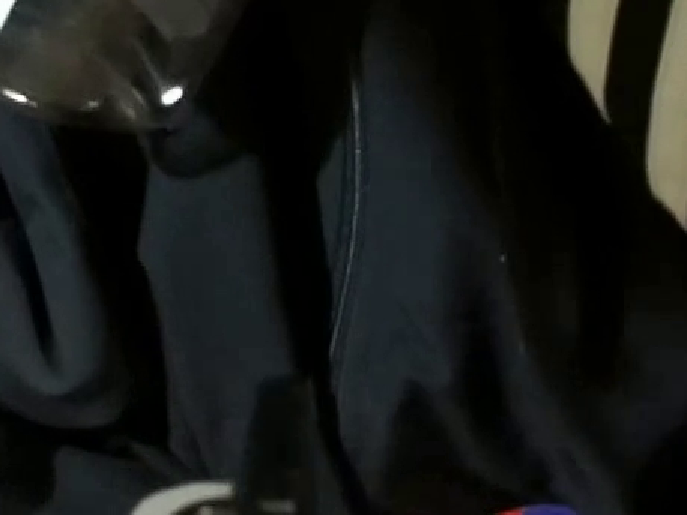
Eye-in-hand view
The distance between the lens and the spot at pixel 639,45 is 8 inches.
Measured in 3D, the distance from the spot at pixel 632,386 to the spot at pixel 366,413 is 3 inches.
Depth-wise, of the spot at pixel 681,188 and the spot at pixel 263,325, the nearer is the spot at pixel 681,188.
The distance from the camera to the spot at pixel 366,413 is 11 inches.
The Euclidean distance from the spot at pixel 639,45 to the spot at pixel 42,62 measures 5 inches.
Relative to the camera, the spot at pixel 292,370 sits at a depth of 11 inches.
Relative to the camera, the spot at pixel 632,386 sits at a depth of 9 inches.
